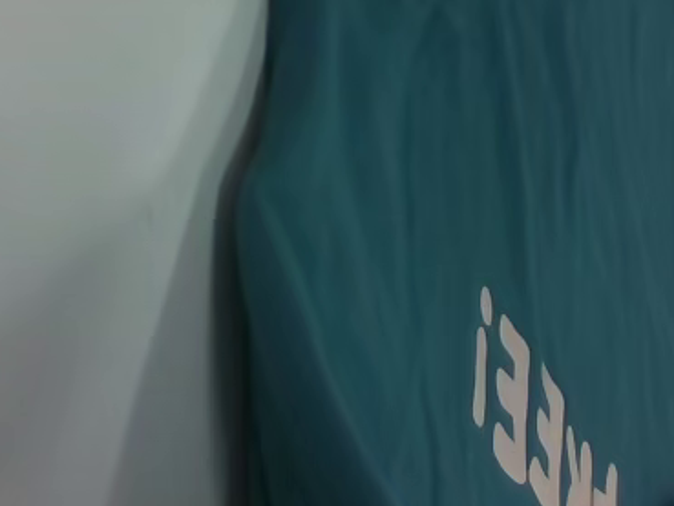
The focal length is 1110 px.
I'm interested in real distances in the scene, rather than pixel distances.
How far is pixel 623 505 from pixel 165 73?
359mm

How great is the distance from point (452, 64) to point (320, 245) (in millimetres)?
136

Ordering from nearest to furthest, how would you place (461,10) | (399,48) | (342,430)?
(342,430) → (399,48) → (461,10)

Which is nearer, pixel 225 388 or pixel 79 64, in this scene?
pixel 79 64

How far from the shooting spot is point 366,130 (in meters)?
0.290

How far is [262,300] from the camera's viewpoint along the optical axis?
236 mm

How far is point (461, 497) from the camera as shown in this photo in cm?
33.5

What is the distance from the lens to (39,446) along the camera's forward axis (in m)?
0.180

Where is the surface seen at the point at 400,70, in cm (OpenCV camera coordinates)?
(1.8, -5.2, 31.6)

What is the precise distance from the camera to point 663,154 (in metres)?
0.691

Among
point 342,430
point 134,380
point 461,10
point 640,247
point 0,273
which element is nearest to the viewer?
point 0,273

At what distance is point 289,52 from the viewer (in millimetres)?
261

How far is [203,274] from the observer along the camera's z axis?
9.04 inches

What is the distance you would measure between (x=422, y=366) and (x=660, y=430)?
1.023 ft

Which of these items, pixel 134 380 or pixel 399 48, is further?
pixel 399 48

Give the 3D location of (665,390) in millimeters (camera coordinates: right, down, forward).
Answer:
(173, 72, 613)

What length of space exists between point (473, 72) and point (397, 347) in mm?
132

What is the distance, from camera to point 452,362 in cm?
34.2

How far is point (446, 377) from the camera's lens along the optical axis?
335 millimetres

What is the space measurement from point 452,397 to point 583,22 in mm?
274

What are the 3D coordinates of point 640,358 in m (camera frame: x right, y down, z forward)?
(0.149, 0.052, 0.572)

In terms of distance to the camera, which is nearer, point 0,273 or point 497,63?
point 0,273

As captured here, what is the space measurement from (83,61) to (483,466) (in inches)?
8.19
